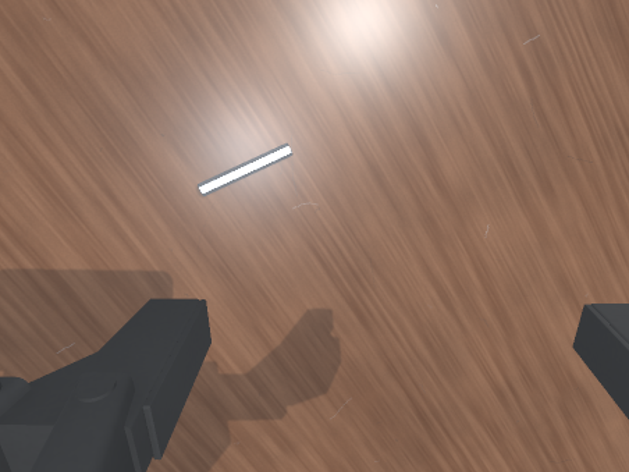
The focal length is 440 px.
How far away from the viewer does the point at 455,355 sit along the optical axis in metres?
0.216

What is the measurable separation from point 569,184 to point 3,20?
24.4 centimetres

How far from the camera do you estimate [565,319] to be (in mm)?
222

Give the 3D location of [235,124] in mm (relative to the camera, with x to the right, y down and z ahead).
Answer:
(-32, -45, 179)

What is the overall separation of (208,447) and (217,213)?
11.1 centimetres

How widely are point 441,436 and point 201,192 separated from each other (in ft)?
0.565

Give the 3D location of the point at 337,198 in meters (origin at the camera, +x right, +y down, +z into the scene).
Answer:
(0.010, -0.017, 0.191)

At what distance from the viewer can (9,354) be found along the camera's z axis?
185 millimetres

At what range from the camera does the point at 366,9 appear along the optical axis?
0.580 feet

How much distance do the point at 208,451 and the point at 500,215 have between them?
178mm

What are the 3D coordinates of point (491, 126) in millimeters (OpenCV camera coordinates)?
(80, -50, 195)

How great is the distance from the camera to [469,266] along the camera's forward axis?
0.680ft

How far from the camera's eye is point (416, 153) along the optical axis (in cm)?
19.2

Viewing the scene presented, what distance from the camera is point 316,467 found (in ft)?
0.714

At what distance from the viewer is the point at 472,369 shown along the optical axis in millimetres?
220

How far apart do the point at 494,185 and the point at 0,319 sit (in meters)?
0.220

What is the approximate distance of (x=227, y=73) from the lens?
0.174m

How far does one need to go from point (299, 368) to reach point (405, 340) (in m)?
0.053
